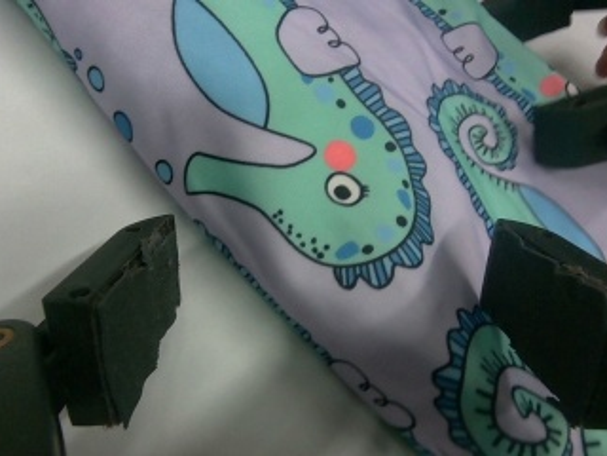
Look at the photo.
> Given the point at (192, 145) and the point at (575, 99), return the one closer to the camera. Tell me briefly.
The point at (192, 145) is nearer.
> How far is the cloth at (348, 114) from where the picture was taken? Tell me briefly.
About 4.1 inches.
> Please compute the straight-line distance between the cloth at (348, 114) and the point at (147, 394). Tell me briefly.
roughly 3.2 inches
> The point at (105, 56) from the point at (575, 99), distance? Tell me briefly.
It comes to 5.2 inches.
